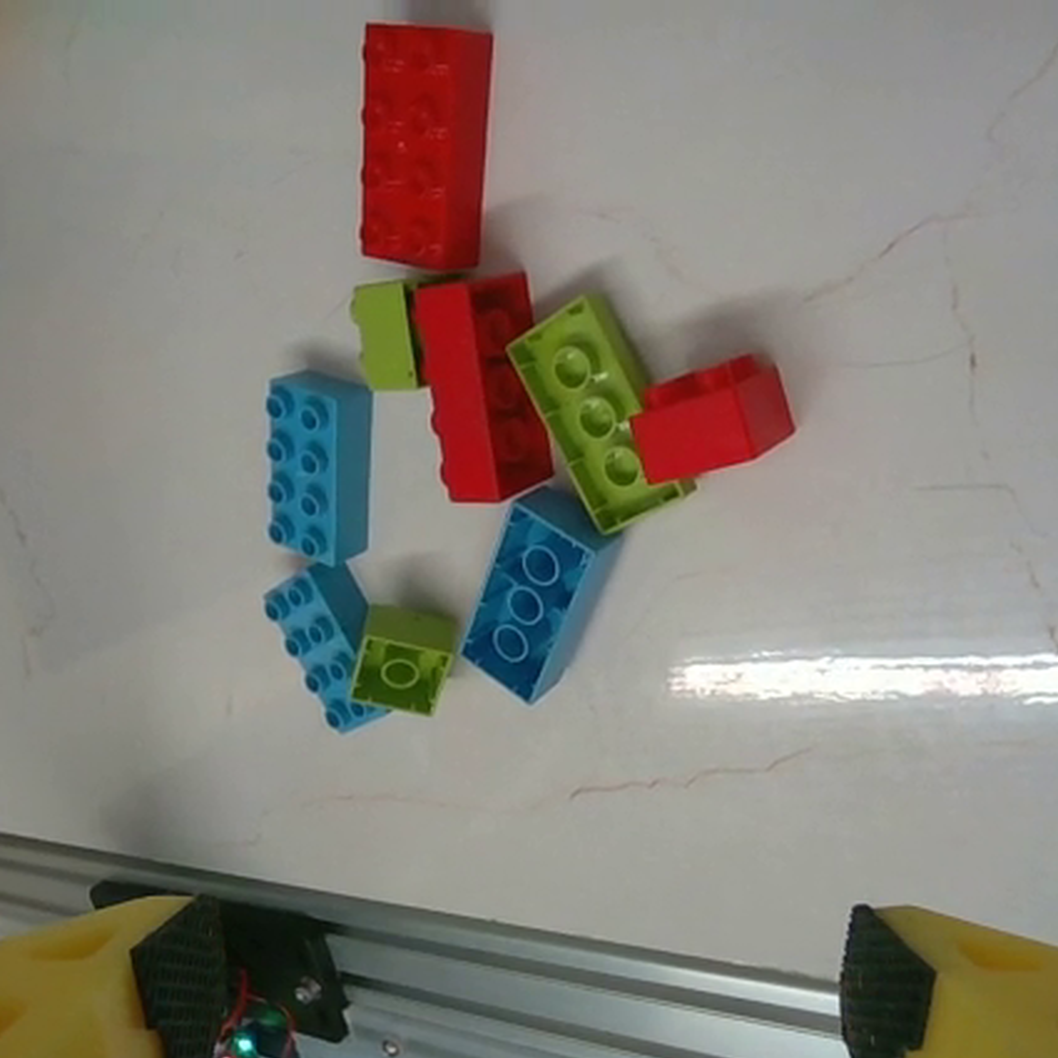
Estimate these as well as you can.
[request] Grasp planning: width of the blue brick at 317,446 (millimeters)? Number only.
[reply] 36
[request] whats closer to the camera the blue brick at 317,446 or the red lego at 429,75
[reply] red lego
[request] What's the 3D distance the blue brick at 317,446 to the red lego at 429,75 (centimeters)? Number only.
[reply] 12.5
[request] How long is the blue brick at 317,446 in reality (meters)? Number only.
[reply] 0.066
